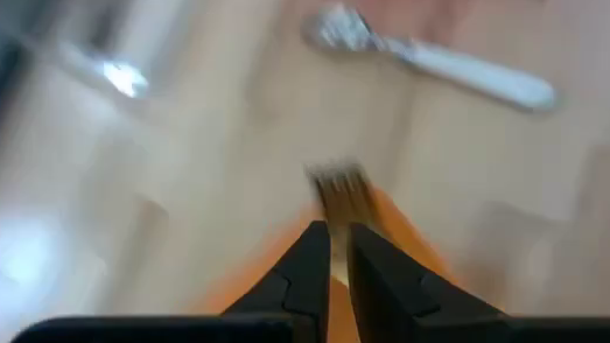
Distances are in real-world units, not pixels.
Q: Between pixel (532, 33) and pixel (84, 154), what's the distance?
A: 33.2 centimetres
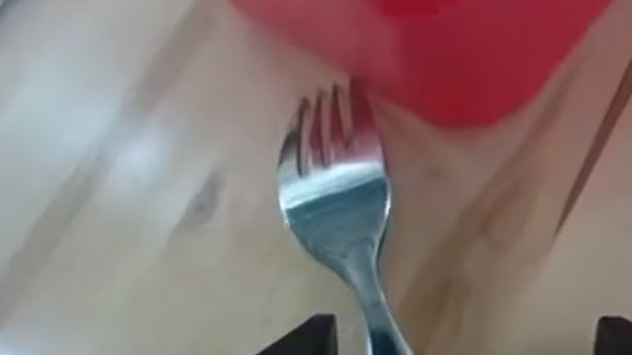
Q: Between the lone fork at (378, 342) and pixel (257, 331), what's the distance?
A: 3.1 centimetres
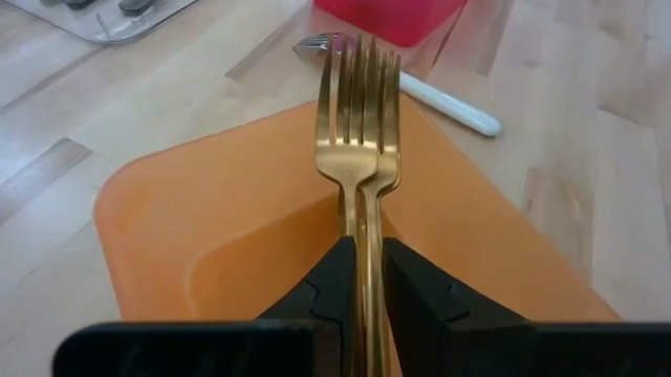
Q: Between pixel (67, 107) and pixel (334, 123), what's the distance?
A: 18.7 centimetres
